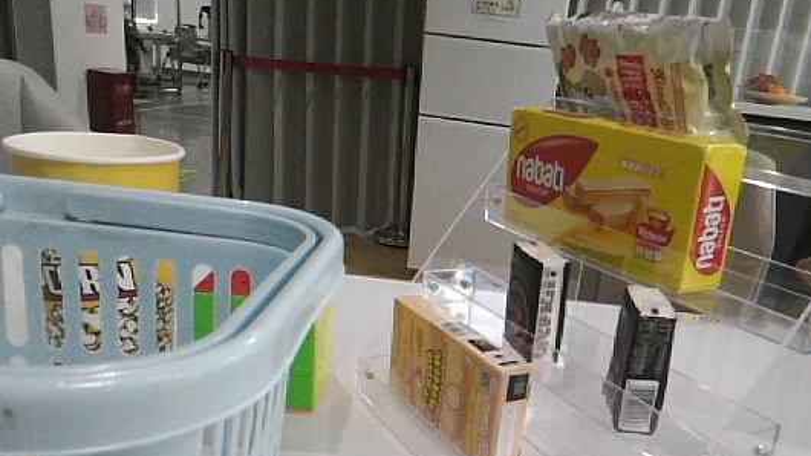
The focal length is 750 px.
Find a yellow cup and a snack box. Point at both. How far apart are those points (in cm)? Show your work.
Yellow cup: at (133, 161), depth ≈ 52.3 cm
Snack box: at (634, 196), depth ≈ 48.1 cm
Gap across the image ≈ 33.8 cm
Depth gap = 52.3 - 48.1 = 4.2 cm
Distance = sqrt(gap across the image^2 + depth gap^2) = sqrt(33.8^2 + 4.2^2) = 34.1 cm
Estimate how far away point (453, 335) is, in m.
0.517
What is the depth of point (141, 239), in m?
0.379
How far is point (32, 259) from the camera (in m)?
0.381
